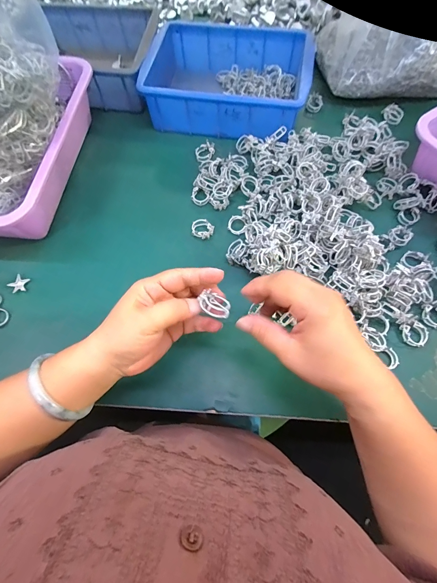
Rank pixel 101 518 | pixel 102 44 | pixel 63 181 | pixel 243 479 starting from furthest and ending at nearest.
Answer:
pixel 102 44, pixel 63 181, pixel 243 479, pixel 101 518

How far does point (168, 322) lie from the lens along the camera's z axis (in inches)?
9.74

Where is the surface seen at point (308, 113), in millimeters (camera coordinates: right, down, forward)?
(150, -299, 487)

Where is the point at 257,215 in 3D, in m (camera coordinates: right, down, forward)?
(0.052, -0.102, 0.388)

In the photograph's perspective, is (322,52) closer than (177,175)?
No

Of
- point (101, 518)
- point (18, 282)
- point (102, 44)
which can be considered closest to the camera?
point (101, 518)

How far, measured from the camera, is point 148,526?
16.6 cm

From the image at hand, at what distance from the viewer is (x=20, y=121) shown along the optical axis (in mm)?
321

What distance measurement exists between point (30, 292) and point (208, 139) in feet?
1.099

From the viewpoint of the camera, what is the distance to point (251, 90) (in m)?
0.482

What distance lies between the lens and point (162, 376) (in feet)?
1.069

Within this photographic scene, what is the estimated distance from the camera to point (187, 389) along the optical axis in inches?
12.63

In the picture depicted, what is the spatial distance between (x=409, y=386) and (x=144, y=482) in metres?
0.284

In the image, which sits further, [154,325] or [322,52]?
[322,52]

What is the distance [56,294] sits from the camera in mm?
371

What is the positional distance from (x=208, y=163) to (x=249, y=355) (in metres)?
0.290

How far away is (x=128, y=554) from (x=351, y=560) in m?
0.127

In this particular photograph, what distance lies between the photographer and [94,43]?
1.805 feet

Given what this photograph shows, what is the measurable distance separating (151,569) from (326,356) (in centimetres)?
15.9

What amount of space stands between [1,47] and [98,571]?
1.510ft

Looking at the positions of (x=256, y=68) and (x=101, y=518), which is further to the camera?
(x=256, y=68)

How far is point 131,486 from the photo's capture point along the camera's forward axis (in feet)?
0.598

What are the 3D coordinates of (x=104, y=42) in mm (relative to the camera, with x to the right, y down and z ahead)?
(-213, -465, 542)
